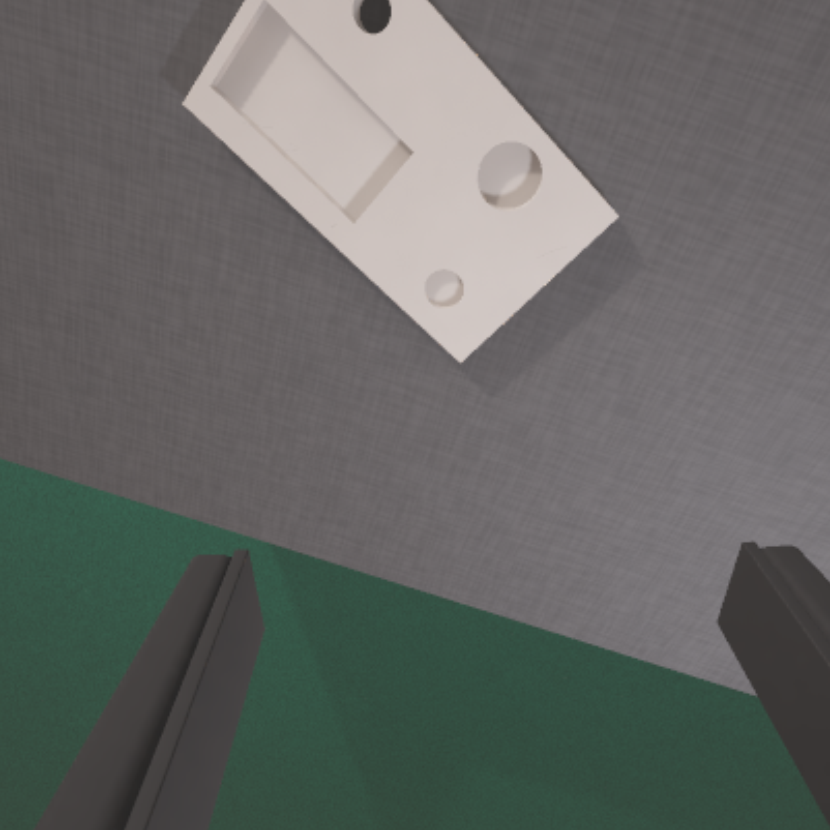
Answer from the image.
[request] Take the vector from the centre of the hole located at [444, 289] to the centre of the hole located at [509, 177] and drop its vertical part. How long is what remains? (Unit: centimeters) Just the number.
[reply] 7.3
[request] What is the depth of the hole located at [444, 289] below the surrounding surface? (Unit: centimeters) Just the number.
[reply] 0.5
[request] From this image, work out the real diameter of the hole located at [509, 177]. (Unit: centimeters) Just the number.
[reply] 3.6
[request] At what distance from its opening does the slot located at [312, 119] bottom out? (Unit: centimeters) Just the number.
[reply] 0.8
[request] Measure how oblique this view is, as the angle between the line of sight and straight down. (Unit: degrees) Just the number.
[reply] 29
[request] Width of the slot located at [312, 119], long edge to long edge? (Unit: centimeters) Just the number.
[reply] 5.3
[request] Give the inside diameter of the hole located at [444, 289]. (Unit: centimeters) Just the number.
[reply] 2.4
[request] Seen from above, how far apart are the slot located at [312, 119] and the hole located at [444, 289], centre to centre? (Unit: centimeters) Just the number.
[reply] 11.8
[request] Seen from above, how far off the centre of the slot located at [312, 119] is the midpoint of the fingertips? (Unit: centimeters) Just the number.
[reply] 12.0
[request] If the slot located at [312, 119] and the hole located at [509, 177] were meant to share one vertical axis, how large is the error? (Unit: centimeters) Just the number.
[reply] 11.2
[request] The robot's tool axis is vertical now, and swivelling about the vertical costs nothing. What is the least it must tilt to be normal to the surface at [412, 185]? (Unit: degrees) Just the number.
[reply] 0
